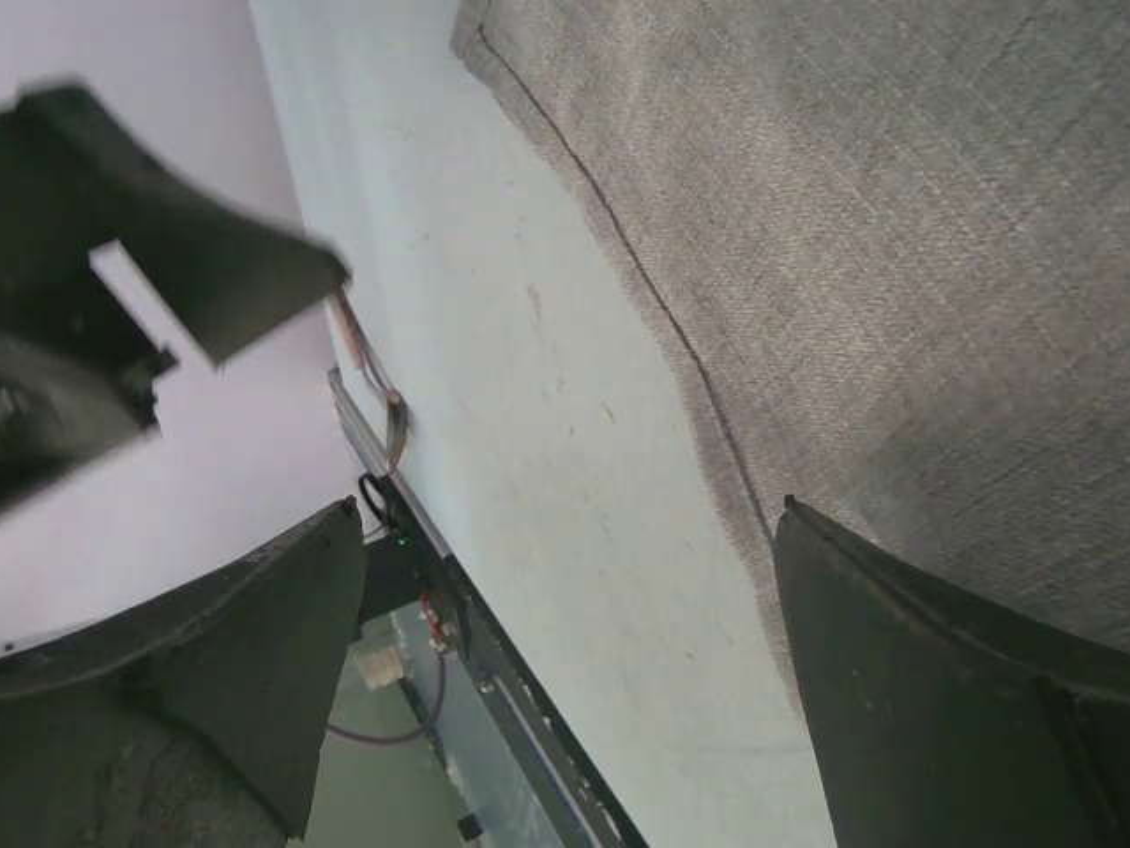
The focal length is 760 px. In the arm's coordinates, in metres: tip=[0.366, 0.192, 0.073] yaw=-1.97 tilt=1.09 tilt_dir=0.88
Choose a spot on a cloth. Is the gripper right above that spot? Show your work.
Cloth: pixel (952, 219)
Going straight down, the gripper lands at: (805, 423)
Offset right in the picture ≈ 0.022 m
Offset up in the picture ≈ 0.056 m
Picture right, in the arm's axes = (cos(yaw), sin(yaw)) = (cos(-1.97), sin(-1.97)) = (-0.389, -0.921)
Picture up, in the arm's axes = (-sin(yaw), cos(yaw)) = (0.921, -0.389)
Move = offset right × picture right + offset up × picture up = 0.022 × (-0.389, -0.921) + 0.056 × (0.921, -0.389) = (0.043, -0.042) m
New position = tip + move = (0.366, 0.192) + (0.043, -0.042) = (0.409, 0.150) m
Length of the move = √(0.043² + (-0.042)²) = 0.060 m
Lined up (within 0.02 m)? 0.060 ≥ 0.02, so no
